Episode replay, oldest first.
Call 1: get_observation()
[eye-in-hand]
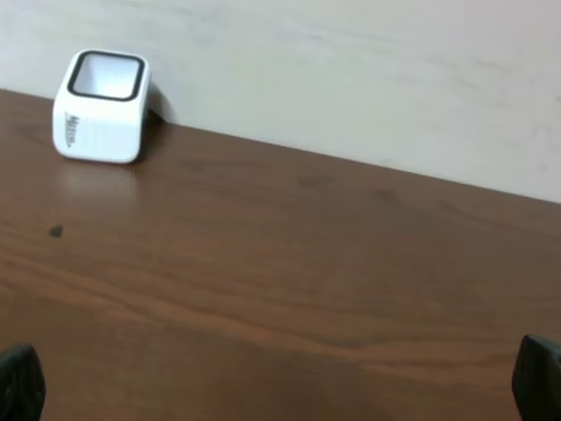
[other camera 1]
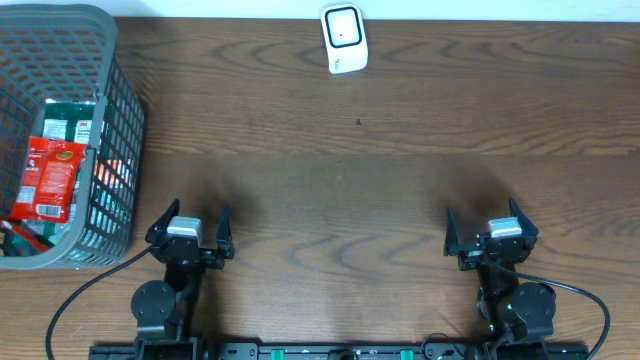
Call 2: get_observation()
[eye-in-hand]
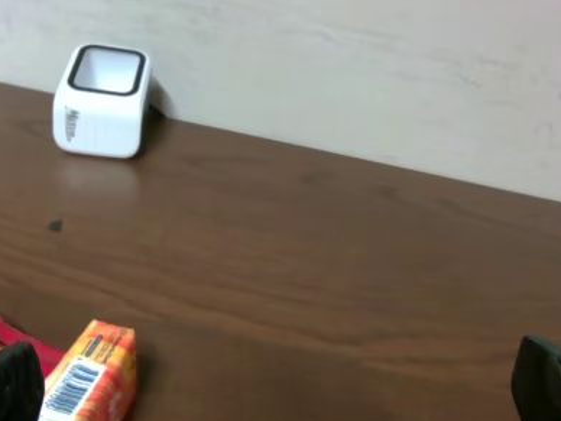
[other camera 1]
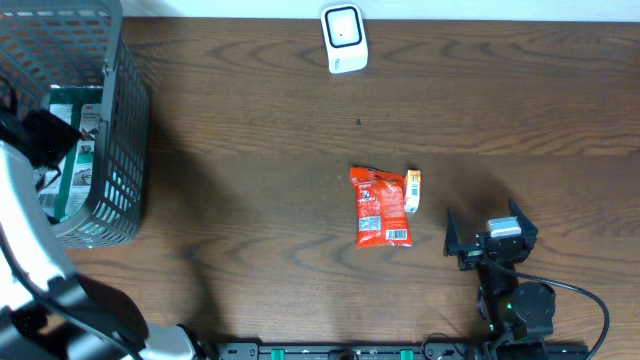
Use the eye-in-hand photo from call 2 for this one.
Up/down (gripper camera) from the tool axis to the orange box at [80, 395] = down
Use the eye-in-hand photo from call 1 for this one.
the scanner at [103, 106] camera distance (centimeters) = 46
